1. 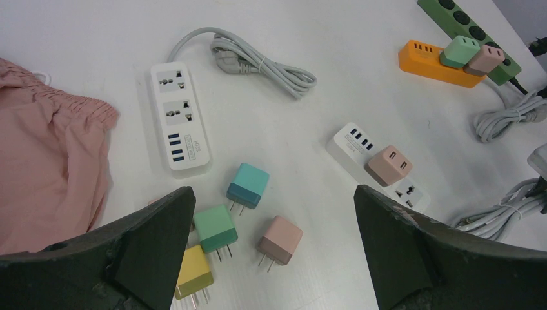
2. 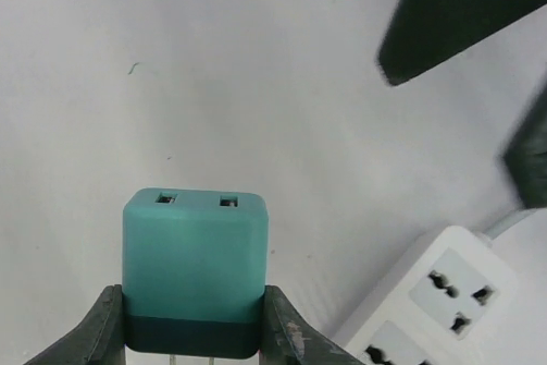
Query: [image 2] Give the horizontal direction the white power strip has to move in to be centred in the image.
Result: left
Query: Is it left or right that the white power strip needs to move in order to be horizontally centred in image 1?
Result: right
